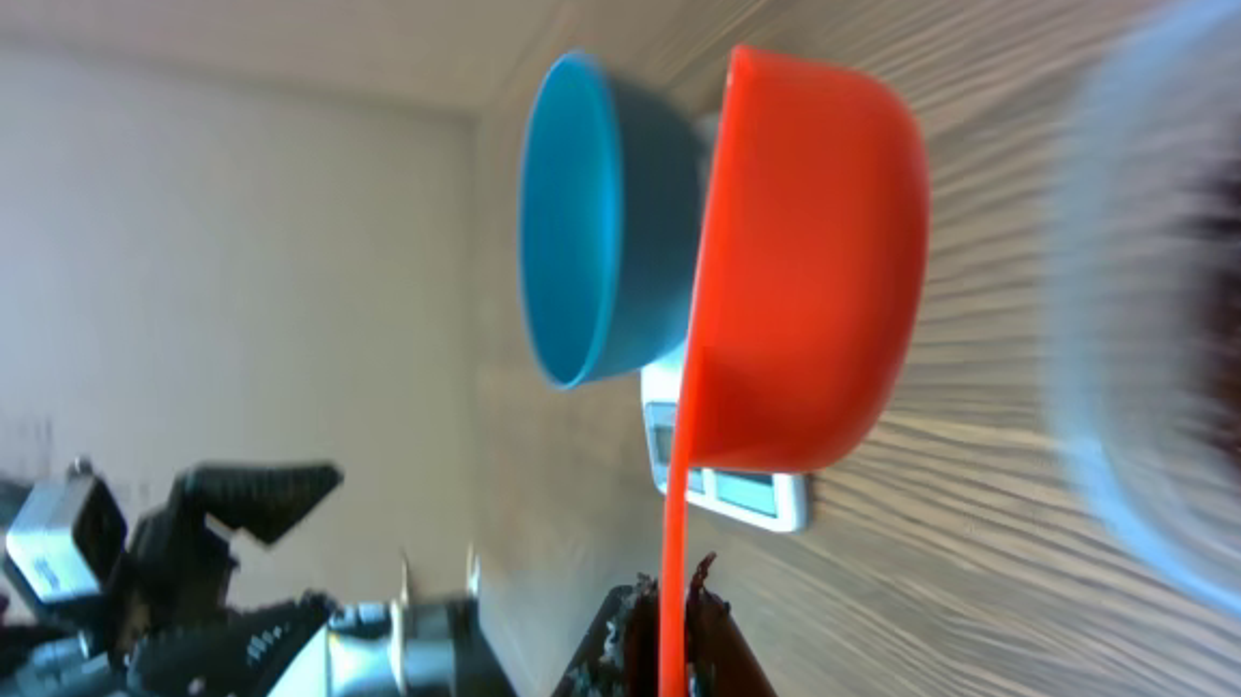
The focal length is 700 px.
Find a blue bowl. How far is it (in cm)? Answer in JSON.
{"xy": [614, 149], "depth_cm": 28.6}
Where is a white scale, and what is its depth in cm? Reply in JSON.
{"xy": [762, 500], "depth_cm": 35.4}
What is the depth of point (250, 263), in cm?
95.7
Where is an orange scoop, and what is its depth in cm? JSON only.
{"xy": [814, 224], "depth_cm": 9.4}
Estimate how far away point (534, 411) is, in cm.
80.8
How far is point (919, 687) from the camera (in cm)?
28.1
